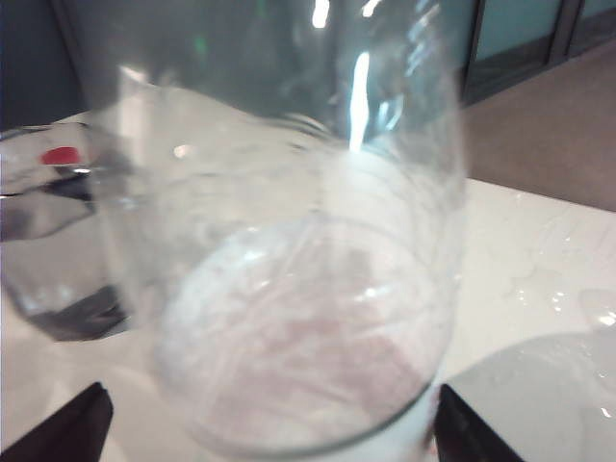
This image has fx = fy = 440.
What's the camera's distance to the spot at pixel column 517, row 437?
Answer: ~20.5 cm
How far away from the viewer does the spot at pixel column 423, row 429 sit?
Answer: ~21.0 cm
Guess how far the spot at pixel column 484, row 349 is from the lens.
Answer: ~24.5 cm
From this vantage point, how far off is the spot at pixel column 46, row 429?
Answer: ~8.0 cm
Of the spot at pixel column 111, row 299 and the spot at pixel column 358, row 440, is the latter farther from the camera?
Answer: No
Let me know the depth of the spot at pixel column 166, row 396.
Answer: ~22.8 cm
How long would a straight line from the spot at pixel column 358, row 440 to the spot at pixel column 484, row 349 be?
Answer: ~9.0 cm
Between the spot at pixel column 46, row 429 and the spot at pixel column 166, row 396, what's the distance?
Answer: ~15.9 cm
